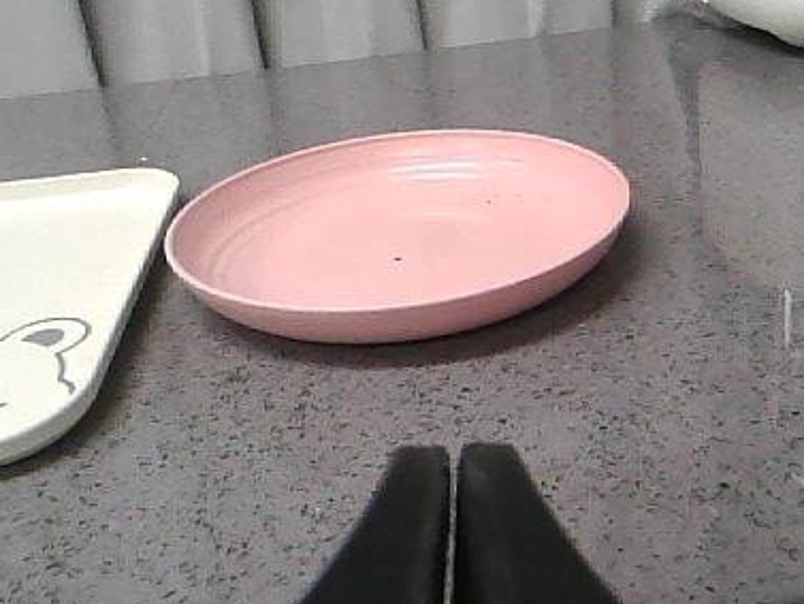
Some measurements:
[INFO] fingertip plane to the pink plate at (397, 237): 34.9 centimetres.
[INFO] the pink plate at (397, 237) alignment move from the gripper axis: Left by 2.3 centimetres, down by 9.0 centimetres.
